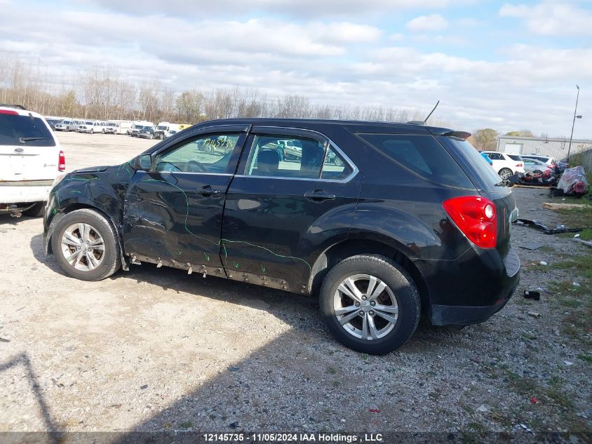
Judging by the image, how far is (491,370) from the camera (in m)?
3.74

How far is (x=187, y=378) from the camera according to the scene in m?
3.39

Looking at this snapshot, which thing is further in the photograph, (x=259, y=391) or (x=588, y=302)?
(x=588, y=302)

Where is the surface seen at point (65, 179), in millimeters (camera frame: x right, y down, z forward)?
(-2615, -486, 5315)

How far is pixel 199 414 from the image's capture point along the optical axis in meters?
2.98

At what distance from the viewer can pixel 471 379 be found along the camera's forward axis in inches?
141

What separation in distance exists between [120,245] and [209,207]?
1.26 meters

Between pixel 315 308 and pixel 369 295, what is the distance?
1.15 meters

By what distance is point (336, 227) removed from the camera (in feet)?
12.6

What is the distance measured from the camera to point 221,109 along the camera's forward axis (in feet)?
250

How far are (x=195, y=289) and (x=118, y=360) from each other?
1.65 meters

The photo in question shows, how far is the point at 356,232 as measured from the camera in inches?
148

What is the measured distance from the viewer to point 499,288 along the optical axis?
3635mm

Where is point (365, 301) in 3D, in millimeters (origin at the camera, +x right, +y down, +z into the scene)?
(566, 655, 3834)

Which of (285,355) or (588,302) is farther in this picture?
(588,302)

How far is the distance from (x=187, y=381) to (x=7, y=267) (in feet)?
11.2

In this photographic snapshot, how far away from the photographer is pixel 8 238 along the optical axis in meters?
6.71

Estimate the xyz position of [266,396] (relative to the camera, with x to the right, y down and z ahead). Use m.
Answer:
(-0.20, 1.20, 3.22)

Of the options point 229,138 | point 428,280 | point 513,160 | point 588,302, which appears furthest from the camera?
point 513,160

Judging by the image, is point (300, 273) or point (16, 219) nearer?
point (300, 273)

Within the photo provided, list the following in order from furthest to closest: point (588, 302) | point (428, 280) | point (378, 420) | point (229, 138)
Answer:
point (588, 302) > point (229, 138) > point (428, 280) > point (378, 420)

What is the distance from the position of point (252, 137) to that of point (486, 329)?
2.92 m

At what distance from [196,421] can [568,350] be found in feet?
10.9
